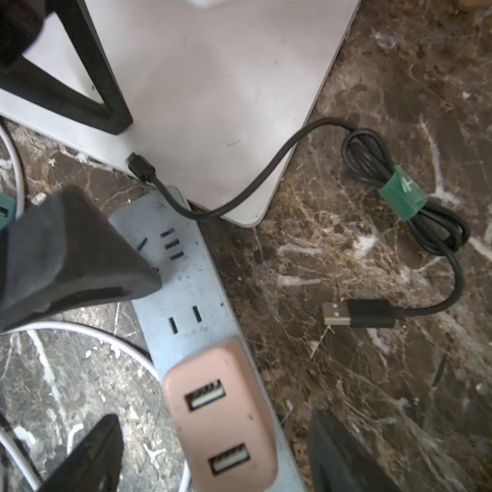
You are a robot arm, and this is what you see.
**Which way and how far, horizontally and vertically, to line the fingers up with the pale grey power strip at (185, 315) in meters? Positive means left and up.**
[0.016, 0.002]

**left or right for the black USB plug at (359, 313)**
right

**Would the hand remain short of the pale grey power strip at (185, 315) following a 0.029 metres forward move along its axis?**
Yes

